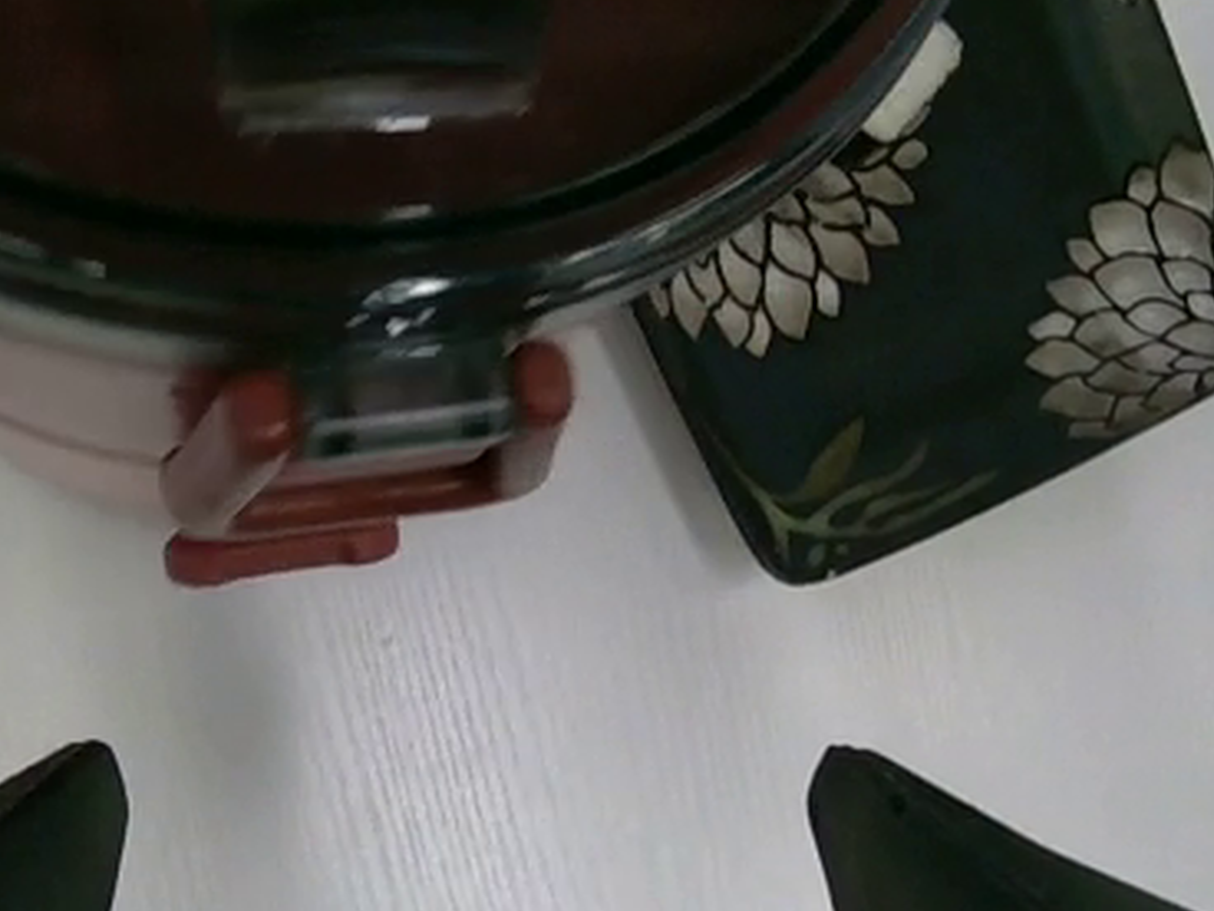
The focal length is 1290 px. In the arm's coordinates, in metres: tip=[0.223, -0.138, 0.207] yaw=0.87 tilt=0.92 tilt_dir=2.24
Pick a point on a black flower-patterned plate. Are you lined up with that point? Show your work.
Black flower-patterned plate: at (991, 295)
Going straight down, the gripper lands at: (288, 712)
Error right in the image ≈ 0.205 m
Error up in the image ≈ 0.126 m
Image right, in the arm's axes = (cos(yaw), sin(yaw)) = (cos(0.87), sin(0.87)) = (0.645, 0.764)
Image up, in the arm's axes = (-sin(yaw), cos(yaw)) = (-0.764, 0.645)
Move = error right × image right + error up × image up = 0.205 × (0.645, 0.764) + 0.126 × (-0.764, 0.645) = (0.036, 0.238) m
Target = tip + move = (0.223, -0.138) + (0.036, 0.238) = (0.259, 0.100) m
Length of the move = √(0.036² + 0.238²) = 0.241 m
Lined up (within 0.02 m)? 0.241 ≥ 0.02, so no
